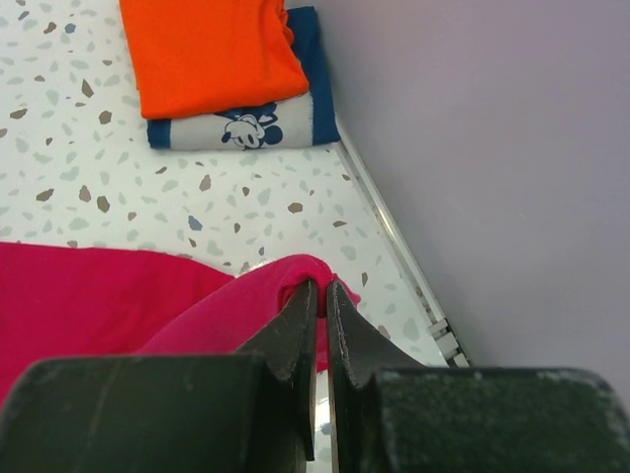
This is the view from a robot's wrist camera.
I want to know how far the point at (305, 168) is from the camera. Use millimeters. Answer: 522 millimeters
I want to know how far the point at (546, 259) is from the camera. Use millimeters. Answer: 362 millimeters
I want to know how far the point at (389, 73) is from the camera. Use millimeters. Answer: 463 millimeters
